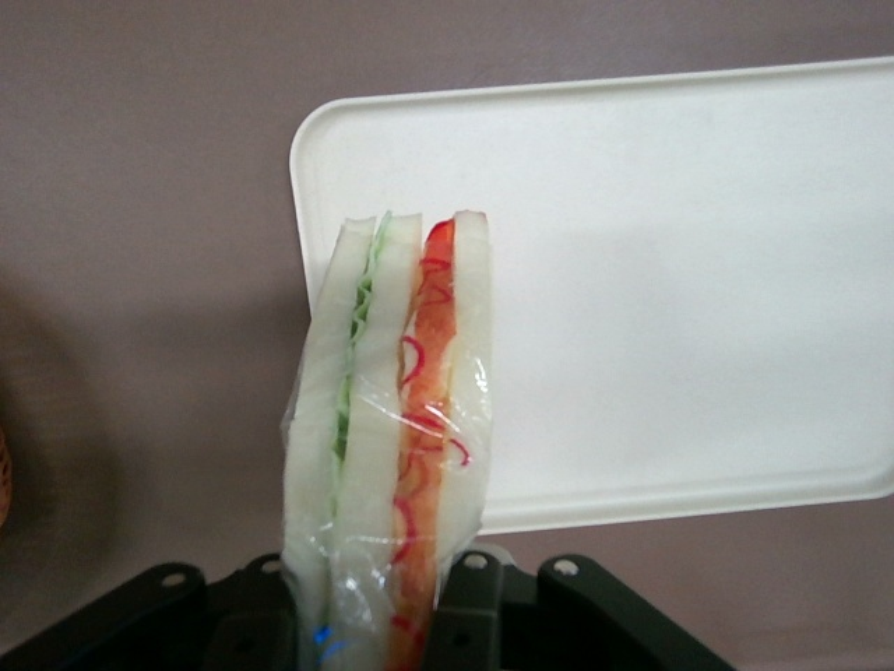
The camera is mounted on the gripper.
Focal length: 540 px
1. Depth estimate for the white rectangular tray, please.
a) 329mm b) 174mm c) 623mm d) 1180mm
a
